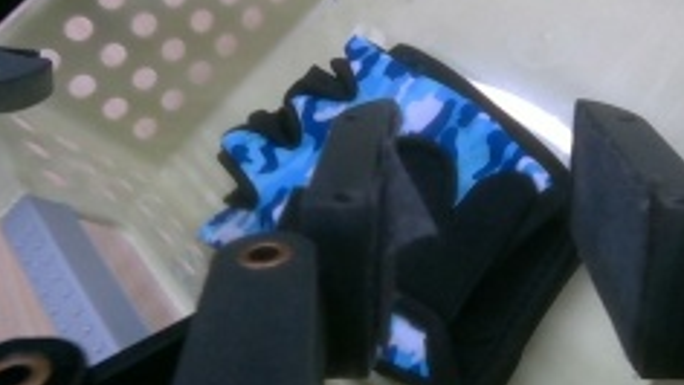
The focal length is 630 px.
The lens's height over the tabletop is 19.3 centimeters.
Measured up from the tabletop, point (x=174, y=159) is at 0.0 centimeters.
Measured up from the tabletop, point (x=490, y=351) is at 2.6 centimeters.
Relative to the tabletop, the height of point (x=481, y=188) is 2.6 centimeters.
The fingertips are 9.4 centimeters off the tabletop.
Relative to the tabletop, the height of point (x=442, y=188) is 2.4 centimeters.
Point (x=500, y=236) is 3.1 centimeters above the tabletop.
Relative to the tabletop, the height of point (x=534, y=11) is 0.0 centimeters.
